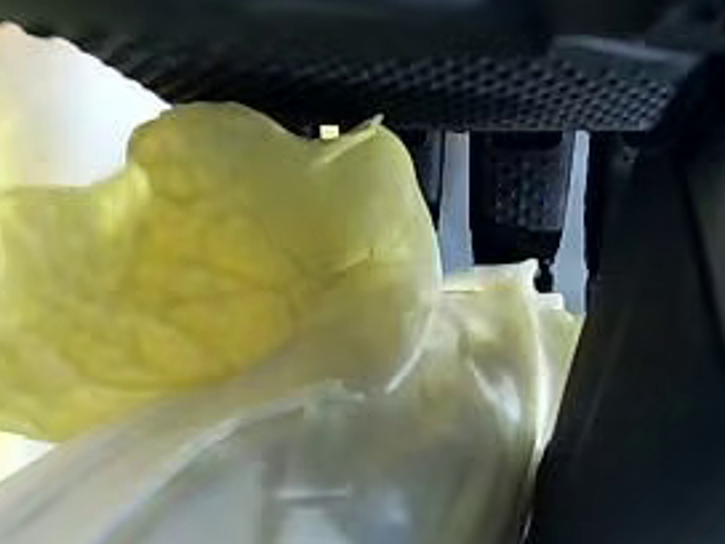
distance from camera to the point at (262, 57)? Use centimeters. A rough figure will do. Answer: I'd say 7 cm.
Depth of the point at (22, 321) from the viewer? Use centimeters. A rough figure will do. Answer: Depth: 9 cm.
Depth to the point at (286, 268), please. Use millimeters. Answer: Maybe 85 mm.
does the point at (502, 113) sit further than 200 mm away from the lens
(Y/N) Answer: N
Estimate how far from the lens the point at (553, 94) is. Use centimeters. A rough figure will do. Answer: Approximately 7 cm.
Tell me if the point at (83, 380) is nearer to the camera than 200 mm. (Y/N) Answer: Y
